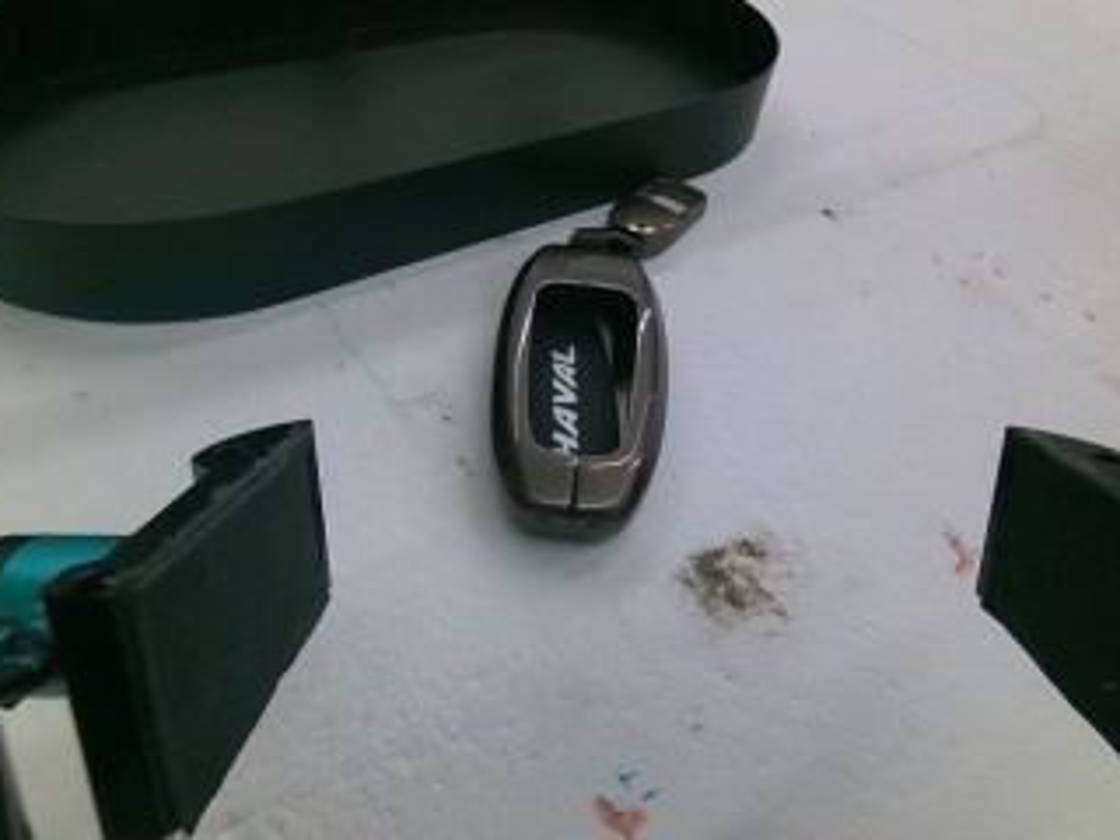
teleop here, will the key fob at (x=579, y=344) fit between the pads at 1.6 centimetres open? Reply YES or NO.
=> NO
